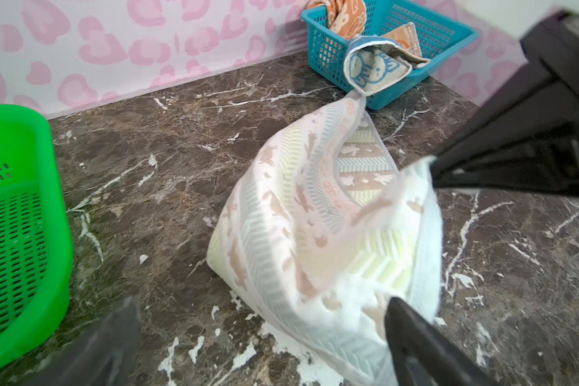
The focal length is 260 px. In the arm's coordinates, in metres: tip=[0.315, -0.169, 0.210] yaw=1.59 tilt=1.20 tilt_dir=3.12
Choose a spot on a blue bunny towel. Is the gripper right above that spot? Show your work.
Blue bunny towel: at (377, 62)
Going straight down, the gripper lands at: (234, 374)
Offset right in the picture ≈ 0.208 m
Offset up in the picture ≈ 0.369 m
Picture right, in the arm's axes = (cos(yaw), sin(yaw)) = (cos(1.59), sin(1.59)) = (-0.019, 1.000)
Picture up, in the arm's axes = (-sin(yaw), cos(yaw)) = (-1.000, -0.019)
Move = offset right × picture right + offset up × picture up = 0.208 × (-0.019, 1.000) + 0.369 × (-1.000, -0.019) = (-0.373, 0.201) m
New position = tip + move = (0.315, -0.169) + (-0.373, 0.201) = (-0.058, 0.032) m
Distance to move = √((-0.373)² + 0.201²) = 0.424 m
Lined up (within 0.02 m)? 0.424 ≥ 0.02, so no
